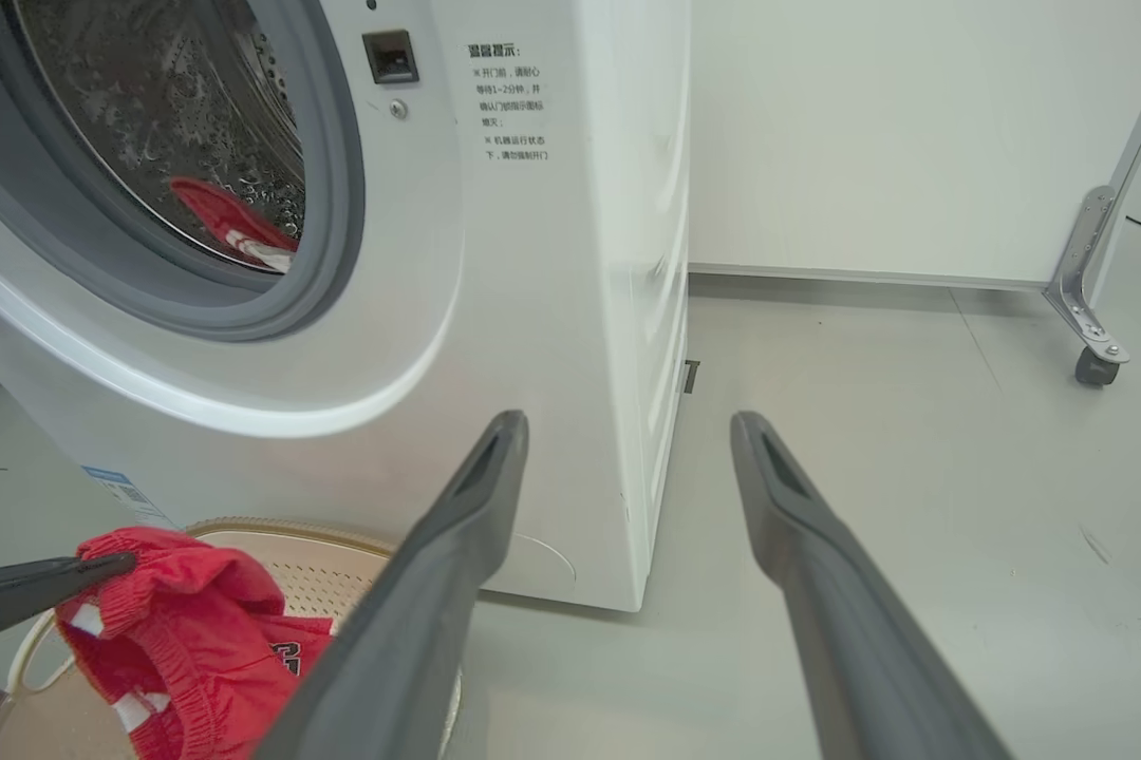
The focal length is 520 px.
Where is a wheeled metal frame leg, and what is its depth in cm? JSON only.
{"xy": [1103, 357], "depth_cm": 62.9}
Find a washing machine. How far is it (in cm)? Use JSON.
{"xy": [446, 202], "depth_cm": 24.8}
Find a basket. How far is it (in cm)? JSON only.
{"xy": [42, 721], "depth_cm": 31.1}
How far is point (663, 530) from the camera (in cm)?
53.2
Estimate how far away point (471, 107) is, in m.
0.20
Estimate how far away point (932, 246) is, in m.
0.75
